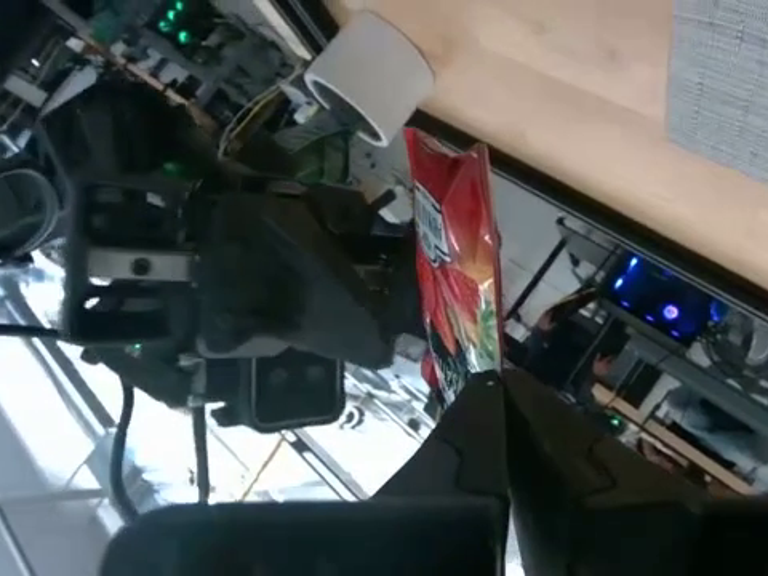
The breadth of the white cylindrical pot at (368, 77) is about 4 in.
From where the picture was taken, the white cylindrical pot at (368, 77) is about 17 in away.
